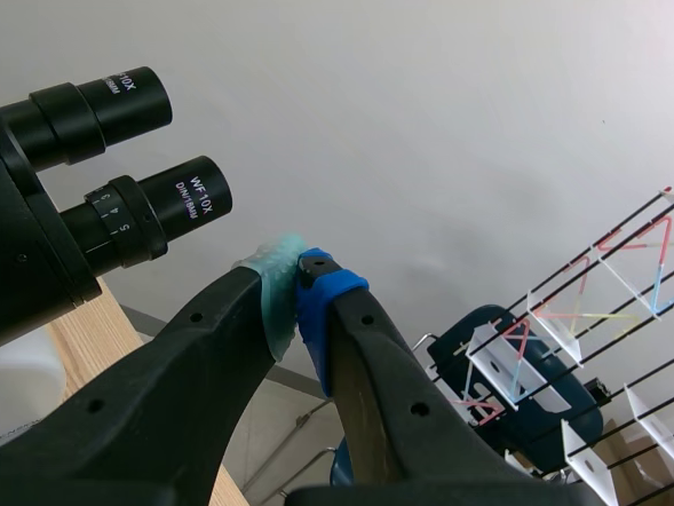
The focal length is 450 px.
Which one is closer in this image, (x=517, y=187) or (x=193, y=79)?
(x=193, y=79)

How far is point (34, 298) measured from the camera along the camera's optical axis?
154mm

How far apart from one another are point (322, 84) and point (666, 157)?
0.874 m

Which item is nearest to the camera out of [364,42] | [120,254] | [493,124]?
[120,254]

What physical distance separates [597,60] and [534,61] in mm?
138

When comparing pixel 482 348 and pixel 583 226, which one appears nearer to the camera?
pixel 482 348

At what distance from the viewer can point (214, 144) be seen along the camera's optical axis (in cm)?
104.5

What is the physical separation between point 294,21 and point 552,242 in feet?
2.929

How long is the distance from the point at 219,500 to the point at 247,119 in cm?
78.7

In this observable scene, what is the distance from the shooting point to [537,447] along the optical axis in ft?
3.586

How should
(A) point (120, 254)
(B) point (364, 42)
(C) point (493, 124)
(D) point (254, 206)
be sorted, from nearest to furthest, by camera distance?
(A) point (120, 254), (B) point (364, 42), (C) point (493, 124), (D) point (254, 206)

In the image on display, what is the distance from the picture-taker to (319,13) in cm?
89.0

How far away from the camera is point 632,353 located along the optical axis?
1.469 metres

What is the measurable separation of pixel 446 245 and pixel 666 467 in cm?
181.4

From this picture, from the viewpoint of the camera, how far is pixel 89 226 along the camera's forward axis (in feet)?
0.545

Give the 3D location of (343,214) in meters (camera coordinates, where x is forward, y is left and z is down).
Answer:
(1.188, -0.018, -0.101)

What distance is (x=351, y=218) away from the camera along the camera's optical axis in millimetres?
1194

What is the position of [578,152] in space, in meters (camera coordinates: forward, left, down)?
(1.092, -0.594, -0.247)

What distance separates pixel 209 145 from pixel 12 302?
954 millimetres

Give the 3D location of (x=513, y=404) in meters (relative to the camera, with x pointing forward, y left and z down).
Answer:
(0.962, -0.382, 0.329)

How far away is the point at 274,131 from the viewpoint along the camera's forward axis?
1.033 meters

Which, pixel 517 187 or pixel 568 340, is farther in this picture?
pixel 517 187

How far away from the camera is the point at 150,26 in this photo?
0.887 metres
